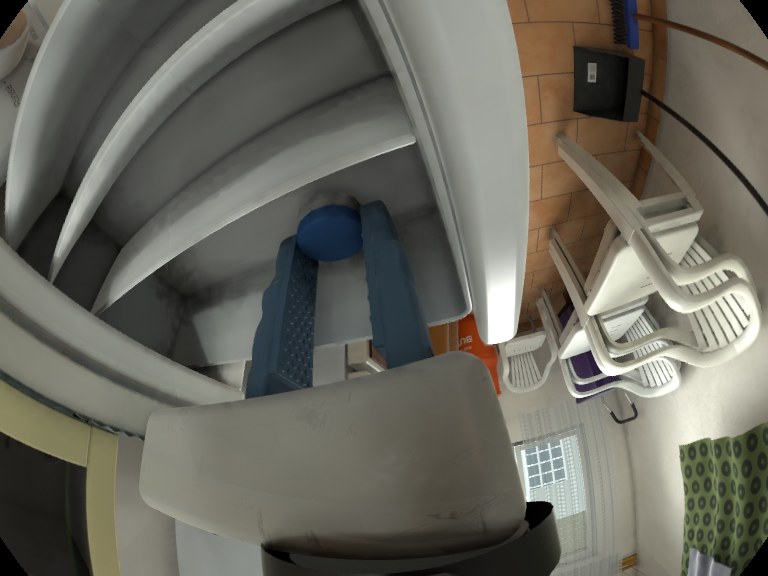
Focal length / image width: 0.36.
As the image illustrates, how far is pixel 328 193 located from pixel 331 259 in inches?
1.36

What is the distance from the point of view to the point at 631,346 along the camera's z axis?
29.17 inches

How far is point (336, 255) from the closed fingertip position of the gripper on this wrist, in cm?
2.2

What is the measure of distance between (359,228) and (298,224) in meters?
0.029

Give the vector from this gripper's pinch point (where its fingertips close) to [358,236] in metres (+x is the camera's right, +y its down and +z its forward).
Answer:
(-0.004, 0.008, -0.006)

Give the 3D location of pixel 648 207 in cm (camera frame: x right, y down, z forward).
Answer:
(78.2, -23.8, 52.2)

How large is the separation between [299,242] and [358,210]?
1.21 inches

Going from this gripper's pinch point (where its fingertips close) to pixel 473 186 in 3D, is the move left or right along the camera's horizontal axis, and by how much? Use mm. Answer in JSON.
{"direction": "right", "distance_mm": 27}

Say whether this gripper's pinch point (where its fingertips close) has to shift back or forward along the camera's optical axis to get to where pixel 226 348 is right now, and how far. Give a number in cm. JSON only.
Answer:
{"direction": "forward", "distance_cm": 3.3}

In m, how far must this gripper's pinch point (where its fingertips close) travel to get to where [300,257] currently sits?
0.036

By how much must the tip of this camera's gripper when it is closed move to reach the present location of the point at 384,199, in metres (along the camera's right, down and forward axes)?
(0.009, -0.020, 0.023)

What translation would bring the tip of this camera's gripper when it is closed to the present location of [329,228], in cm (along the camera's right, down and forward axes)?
(-1.6, 0.6, -1.5)

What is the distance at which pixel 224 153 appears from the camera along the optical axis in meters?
0.119

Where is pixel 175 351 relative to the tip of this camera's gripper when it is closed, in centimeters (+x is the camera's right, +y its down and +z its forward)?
(-17.6, 8.8, 5.8)

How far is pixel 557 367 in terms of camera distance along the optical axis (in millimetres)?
1731

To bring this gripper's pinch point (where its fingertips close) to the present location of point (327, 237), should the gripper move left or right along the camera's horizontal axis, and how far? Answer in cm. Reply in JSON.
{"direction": "left", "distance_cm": 1.7}

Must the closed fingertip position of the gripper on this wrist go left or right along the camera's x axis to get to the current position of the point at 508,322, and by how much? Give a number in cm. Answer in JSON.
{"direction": "right", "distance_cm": 6.1}

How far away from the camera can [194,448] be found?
2.31 inches

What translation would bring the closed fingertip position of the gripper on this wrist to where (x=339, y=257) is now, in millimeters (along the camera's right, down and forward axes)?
(-14, 16, 5)

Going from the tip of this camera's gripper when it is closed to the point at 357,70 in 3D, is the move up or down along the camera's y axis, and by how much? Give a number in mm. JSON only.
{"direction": "up", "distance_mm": 63}
